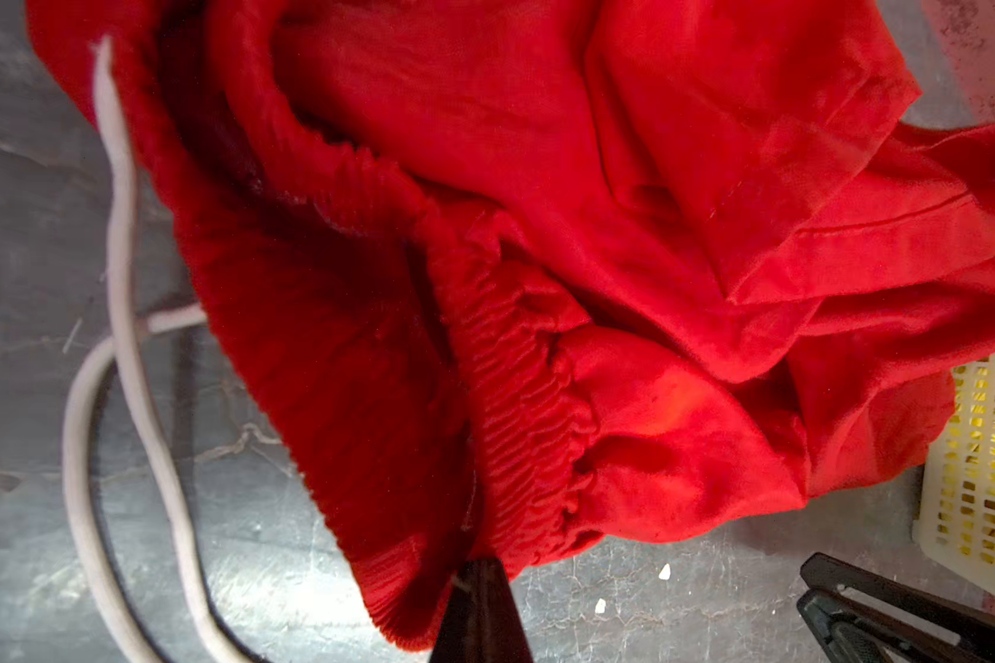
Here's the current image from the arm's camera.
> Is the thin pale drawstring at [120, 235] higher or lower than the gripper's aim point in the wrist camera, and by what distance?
up 65 mm
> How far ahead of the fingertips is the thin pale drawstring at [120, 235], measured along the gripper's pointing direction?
56 mm
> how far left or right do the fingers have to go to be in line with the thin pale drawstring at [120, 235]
left 101 mm
